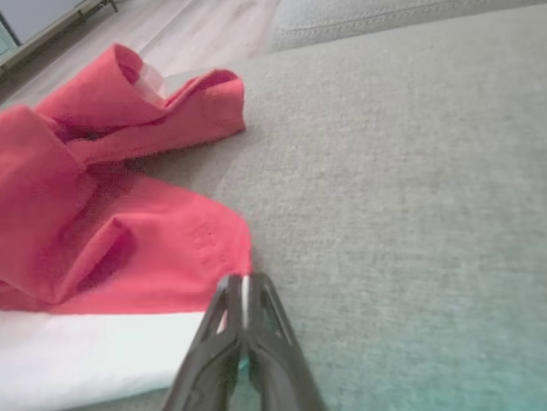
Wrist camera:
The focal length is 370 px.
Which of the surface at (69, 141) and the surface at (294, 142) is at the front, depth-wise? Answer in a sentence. In the depth comparison of the surface at (69, 141) and the surface at (294, 142), the closer one is the surface at (69, 141).
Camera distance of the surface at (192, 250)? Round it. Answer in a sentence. The estimated depth of the surface at (192, 250) from the camera is 11 cm.
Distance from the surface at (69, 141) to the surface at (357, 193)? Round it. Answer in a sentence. The surface at (69, 141) lies at a distance from the surface at (357, 193) of about 11 cm.
